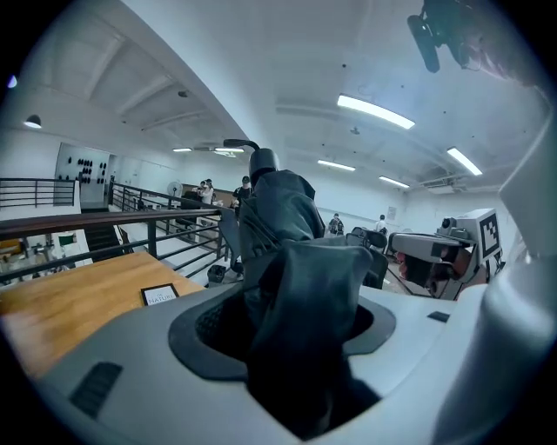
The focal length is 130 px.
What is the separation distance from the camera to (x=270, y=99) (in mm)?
2094

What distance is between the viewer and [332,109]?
225.5 centimetres

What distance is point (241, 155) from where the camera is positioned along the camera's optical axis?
15.902 ft

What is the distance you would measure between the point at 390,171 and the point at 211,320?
239.02 inches

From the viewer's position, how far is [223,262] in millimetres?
2072

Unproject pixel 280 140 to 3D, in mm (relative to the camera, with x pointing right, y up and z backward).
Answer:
(20, 2450, -3682)

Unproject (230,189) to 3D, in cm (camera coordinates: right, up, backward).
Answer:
(-231.8, 140.4, -583.6)

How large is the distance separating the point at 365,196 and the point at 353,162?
1555 mm

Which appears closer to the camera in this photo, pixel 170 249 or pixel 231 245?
pixel 231 245

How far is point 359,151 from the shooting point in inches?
141.68

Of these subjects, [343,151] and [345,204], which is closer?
[343,151]

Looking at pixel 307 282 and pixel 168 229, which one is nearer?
pixel 307 282

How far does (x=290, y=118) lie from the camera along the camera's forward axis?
2.931m

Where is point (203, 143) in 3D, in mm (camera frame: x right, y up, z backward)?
(-3416, 3400, -4901)

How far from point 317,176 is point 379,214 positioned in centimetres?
322.0

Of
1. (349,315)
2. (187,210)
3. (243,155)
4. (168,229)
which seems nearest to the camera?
(349,315)

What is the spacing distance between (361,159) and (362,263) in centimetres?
529.9

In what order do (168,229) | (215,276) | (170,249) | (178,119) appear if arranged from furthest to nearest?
(178,119) > (168,229) > (170,249) > (215,276)

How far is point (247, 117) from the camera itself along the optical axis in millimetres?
1600

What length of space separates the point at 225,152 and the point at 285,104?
9.718 ft

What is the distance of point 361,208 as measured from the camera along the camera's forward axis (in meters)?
5.048

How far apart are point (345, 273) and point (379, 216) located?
6.527 meters

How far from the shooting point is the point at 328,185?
5.124m
